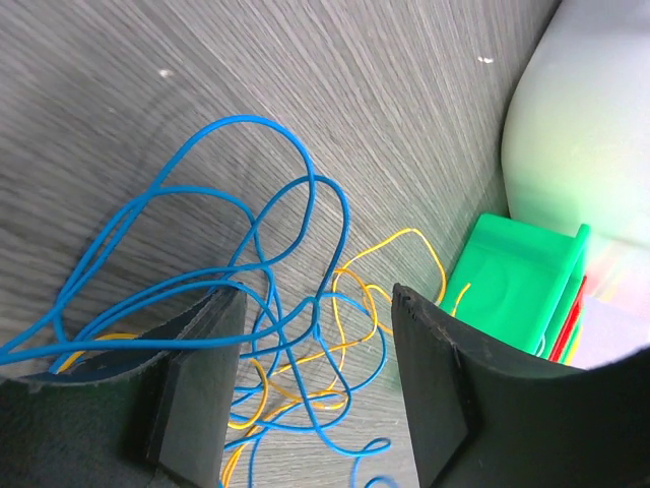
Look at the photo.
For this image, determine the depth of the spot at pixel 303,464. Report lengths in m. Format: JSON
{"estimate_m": 0.241}

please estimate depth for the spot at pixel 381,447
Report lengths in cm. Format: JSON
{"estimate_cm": 33.0}

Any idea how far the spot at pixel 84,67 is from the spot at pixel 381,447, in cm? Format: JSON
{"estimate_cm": 33.2}

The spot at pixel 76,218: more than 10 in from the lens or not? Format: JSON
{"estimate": false}

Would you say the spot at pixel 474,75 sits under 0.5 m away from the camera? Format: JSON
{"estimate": true}

